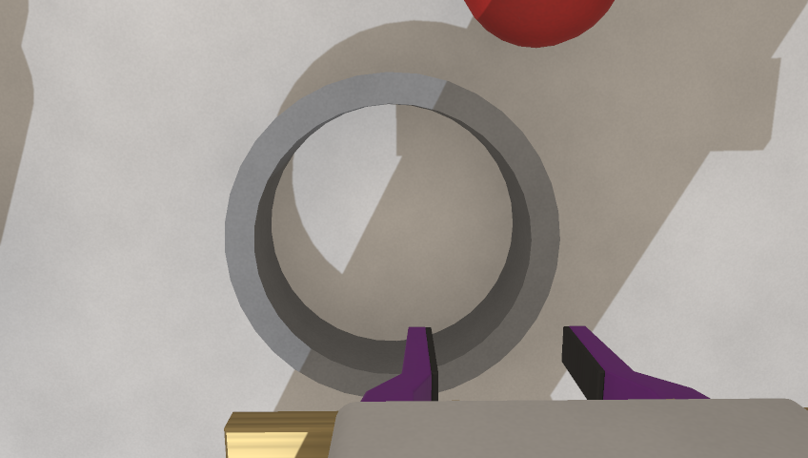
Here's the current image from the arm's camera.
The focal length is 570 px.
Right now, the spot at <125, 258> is one hundred eighteen millimetres from the gripper tips.
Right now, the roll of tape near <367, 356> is forty-three millimetres from the gripper tips.
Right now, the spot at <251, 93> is one hundred one millimetres from the gripper tips.
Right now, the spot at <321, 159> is seventy-six millimetres from the gripper tips.
